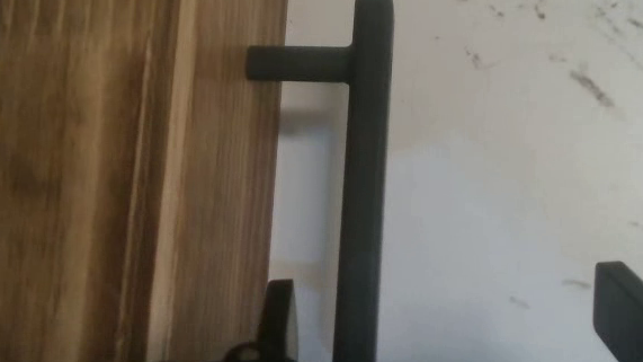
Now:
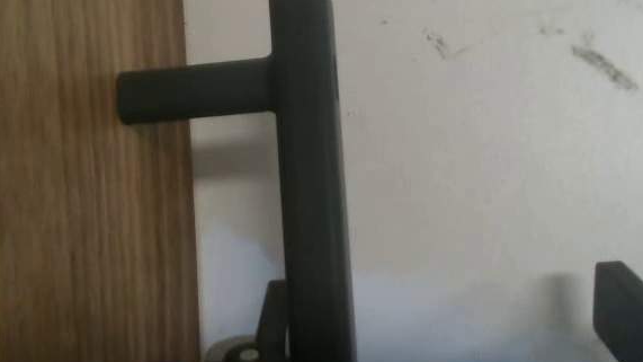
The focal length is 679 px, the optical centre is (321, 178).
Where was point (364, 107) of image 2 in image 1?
[414, 97]
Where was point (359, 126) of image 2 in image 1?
[409, 111]
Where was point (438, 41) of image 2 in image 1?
[475, 56]
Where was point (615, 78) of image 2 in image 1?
[599, 98]
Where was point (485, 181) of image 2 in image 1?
[496, 160]
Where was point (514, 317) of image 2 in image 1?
[504, 260]
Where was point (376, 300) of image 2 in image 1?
[406, 237]
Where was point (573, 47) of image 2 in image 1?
[572, 72]
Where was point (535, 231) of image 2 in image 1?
[528, 200]
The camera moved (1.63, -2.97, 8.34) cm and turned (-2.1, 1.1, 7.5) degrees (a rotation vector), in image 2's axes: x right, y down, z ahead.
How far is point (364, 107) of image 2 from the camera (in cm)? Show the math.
Match in image 1: (414, 97)
Lens distortion: small
Corrected for the turn = (414, 97) rotated by (2.1, -1.1, -7.5) degrees = (388, 61)
Parallax in y = 61 - 107 = -46 px
Pixels from centre = 61 - 178 = -117 px
Depth = (focal length * move down - pixels from centre * move ahead) / parallax = (679 * (-2.97) - (-117) * 8.34) / (-46) = (-2016.63 - (-975.78)) / (-46) = -1040.85 / (-46) = 22.6 cm
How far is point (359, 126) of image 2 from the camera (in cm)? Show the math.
Match in image 1: (409, 111)
Lens distortion: small
Corrected for the turn = (409, 111) rotated by (2.1, -1.1, -7.5) degrees = (385, 76)
Parallax in y = 76 - 126 = -50 px
Pixels from centre = 76 - 178 = -102 px
Depth = (focal length * move down - pixels from centre * move ahead) / parallax = (679 * (-2.97) - (-102) * 8.34) / (-50) = (-2016.63 - (-850.68)) / (-50) = -1165.95 / (-50) = 23.3 cm
